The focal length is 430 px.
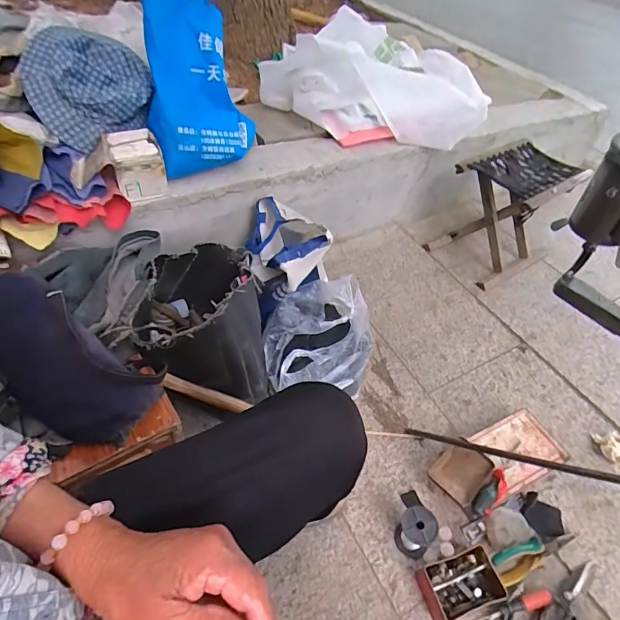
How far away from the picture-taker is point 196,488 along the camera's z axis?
1.205ft

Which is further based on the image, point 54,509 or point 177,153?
point 177,153

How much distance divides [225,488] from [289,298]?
61.7 centimetres

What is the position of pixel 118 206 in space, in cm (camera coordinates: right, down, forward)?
(-41.8, -22.6, 94.2)

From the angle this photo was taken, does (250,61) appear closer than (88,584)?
No

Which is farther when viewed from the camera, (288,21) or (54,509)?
(288,21)

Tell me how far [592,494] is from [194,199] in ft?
3.500

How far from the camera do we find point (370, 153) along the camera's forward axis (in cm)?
116.6

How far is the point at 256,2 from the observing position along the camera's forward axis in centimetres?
149.0

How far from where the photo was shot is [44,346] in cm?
63.2

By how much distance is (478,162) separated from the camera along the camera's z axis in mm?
1099

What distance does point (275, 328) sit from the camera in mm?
946

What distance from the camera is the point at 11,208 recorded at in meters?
0.816

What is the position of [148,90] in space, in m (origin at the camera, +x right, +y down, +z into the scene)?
(-0.411, -0.558, 1.093)

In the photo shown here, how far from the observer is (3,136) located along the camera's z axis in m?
0.849

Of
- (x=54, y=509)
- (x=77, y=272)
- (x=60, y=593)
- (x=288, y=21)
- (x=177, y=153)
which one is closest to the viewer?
(x=60, y=593)

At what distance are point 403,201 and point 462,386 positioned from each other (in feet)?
2.075

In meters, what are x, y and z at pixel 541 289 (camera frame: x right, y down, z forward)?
(0.644, -0.058, 1.196)

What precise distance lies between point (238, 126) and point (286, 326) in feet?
1.718

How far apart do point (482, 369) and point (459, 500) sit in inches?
13.69

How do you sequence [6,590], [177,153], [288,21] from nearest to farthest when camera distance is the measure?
1. [6,590]
2. [177,153]
3. [288,21]

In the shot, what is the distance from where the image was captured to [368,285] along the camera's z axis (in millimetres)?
1207

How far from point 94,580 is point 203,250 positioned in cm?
75.8
